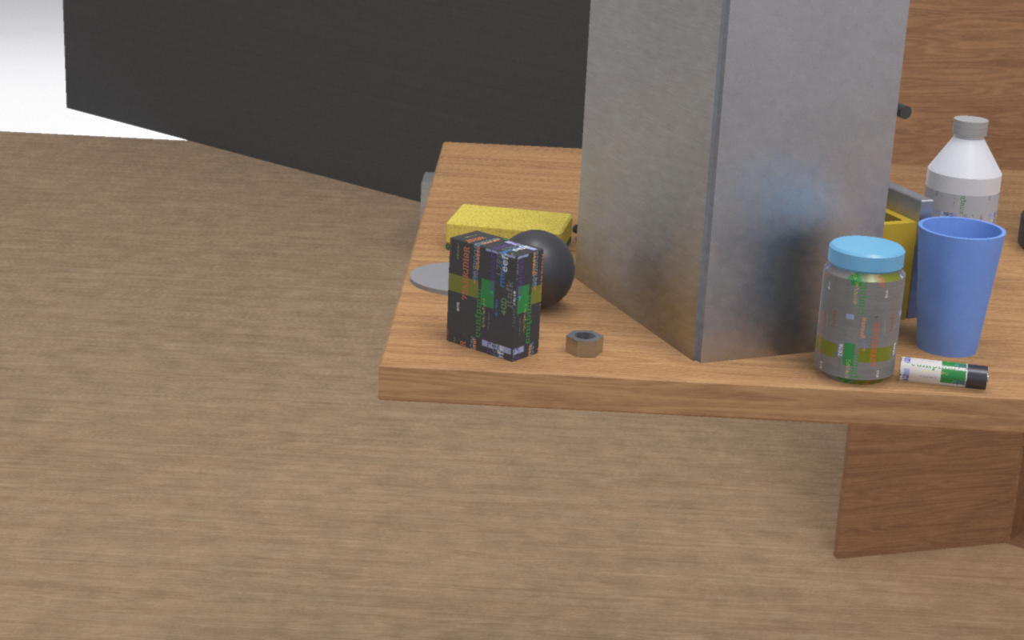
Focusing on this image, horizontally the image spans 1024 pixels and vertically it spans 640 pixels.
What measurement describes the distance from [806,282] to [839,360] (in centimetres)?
8.1

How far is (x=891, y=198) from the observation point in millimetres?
1487

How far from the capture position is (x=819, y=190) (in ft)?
4.55

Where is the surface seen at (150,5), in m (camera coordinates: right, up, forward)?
(-1.229, 1.071, 6.102)

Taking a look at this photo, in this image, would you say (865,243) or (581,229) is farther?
(581,229)

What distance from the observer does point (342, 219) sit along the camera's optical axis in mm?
5251

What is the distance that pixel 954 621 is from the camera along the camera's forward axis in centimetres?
301.4

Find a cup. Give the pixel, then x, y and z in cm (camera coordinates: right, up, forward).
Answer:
(954, 282), at (34.8, 2.9, 140.8)

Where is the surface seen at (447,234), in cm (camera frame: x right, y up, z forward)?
(-5.9, 7.9, 165.4)

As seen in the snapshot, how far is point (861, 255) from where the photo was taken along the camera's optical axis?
1330 millimetres

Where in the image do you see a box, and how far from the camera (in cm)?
(494, 295), 137.2 cm

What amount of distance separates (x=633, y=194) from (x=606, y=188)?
5.1cm

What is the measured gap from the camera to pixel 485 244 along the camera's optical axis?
1.37 meters

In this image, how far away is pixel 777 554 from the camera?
10.600ft

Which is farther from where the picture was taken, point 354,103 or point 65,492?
point 354,103

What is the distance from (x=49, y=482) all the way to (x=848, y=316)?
7.709 ft

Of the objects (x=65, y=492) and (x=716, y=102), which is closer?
(x=716, y=102)

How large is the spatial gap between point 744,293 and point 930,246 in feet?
0.51

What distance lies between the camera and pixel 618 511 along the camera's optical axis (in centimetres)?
337.5
